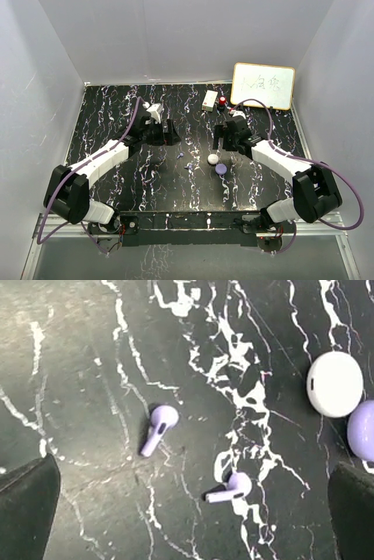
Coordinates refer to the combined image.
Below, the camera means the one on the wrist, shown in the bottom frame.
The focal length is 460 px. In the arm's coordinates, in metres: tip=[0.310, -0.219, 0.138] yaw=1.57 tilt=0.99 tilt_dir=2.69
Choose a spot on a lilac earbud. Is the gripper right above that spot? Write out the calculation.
Lilac earbud: pixel (159, 429)
Going straight down, the gripper lands at: (72, 442)
Error right in the image ≈ 0.048 m
Error up in the image ≈ 0.006 m
Image right, in the arm's axes = (cos(yaw), sin(yaw)) = (cos(1.57), sin(1.57)) = (0.001, 1.000)
Image up, in the arm's axes = (-sin(yaw), cos(yaw)) = (-1.000, 0.001)
Move = error right · image right + error up · image up = 0.048 · (0.001, 1.000) + 0.006 · (-1.000, 0.001) = (-0.006, 0.048) m
Goal = tip + move = (0.310, -0.219) + (-0.006, 0.048) = (0.304, -0.171) m
Length of the move = √((-0.006)² + 0.048²) = 0.048 m
Lined up (within 0.02 m)? 0.048 ≥ 0.02, so no
